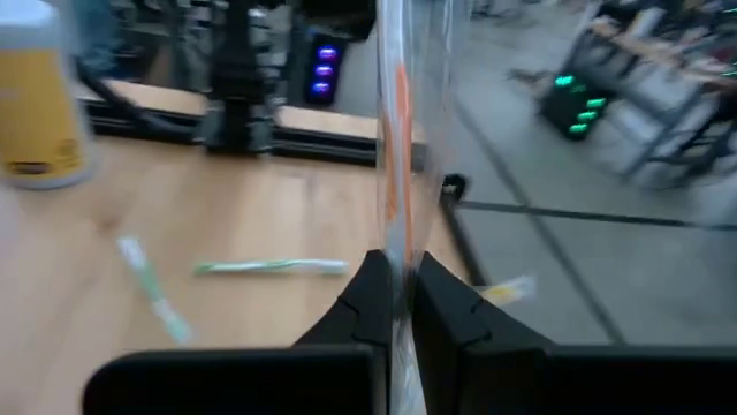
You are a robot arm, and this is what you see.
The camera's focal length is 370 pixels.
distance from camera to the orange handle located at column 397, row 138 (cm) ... 11.0
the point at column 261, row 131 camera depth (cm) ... 65.3
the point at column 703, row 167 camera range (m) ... 3.192
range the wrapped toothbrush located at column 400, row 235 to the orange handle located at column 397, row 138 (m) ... 0.029
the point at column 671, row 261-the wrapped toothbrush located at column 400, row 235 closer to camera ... wrapped toothbrush located at column 400, row 235
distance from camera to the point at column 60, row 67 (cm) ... 43.6
